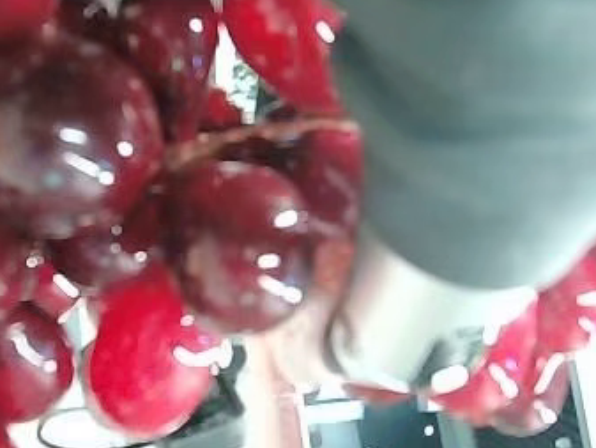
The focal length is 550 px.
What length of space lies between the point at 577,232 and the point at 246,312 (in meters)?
0.046

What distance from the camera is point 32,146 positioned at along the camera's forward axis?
69 mm

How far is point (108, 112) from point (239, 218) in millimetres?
24

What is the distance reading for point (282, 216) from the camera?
86mm

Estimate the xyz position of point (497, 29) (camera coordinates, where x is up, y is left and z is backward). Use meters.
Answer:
(0.017, -0.017, -0.050)

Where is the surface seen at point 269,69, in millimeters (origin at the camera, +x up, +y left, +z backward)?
(29, 6, -105)

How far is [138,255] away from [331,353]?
1.42 inches

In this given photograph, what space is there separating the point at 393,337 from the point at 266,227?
2.5 cm

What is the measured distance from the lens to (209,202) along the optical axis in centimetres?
8.6

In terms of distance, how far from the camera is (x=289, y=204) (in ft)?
0.288

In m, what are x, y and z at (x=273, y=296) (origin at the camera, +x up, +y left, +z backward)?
(-0.011, 0.004, -0.084)

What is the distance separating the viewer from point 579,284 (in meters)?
0.117

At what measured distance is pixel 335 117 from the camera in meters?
0.108

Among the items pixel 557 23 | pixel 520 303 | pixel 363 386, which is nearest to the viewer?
pixel 557 23

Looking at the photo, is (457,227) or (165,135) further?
(165,135)

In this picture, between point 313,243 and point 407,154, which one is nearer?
point 407,154

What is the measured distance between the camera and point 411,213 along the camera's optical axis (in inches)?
2.63

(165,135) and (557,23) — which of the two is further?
(165,135)

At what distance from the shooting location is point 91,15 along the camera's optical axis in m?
0.098

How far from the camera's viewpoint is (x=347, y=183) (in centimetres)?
10.1

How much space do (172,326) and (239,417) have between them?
7.18 inches

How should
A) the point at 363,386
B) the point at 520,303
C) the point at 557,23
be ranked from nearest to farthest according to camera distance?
the point at 557,23 < the point at 520,303 < the point at 363,386
